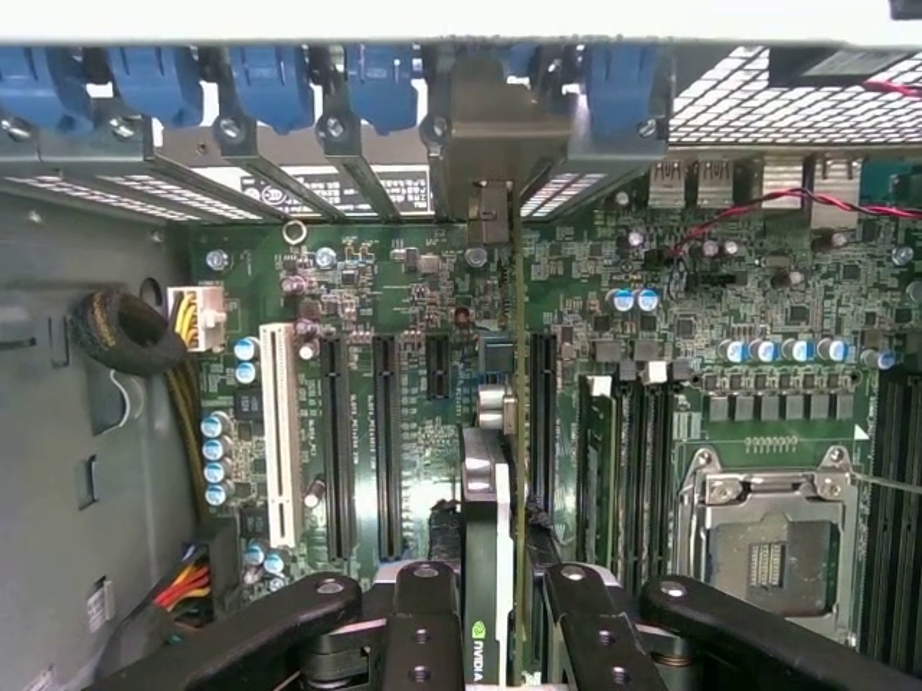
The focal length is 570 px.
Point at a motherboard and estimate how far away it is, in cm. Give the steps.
Location: (699, 395)
Opposite edges: (201, 378), (876, 430)
Span in pixels = √((876 - 201)² + (430 - 378)²) = 677 px
True span ≈ 27.5 cm
Depth = focal length × true span / span in pixels = 570 × 27.5 / 677 = 23.2 cm
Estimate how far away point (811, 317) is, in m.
0.23
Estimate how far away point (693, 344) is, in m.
0.23
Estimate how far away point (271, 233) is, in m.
0.22
